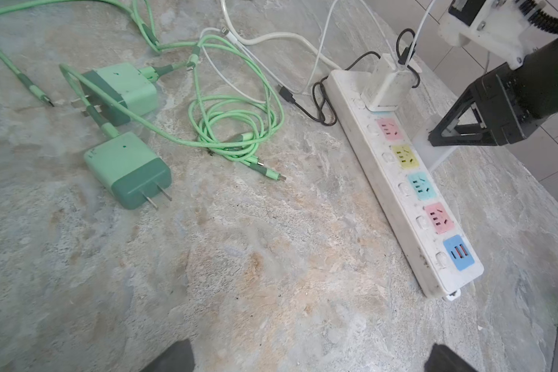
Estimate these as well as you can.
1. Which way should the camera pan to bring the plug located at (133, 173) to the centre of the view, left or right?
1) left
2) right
1
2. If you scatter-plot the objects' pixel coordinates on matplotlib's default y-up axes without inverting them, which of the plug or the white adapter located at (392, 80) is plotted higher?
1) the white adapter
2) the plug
2
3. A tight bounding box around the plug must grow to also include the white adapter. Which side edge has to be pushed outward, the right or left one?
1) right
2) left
1
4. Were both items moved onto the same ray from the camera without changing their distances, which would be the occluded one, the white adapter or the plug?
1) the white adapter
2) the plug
1
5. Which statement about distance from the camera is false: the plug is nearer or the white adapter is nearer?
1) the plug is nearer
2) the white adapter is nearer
2
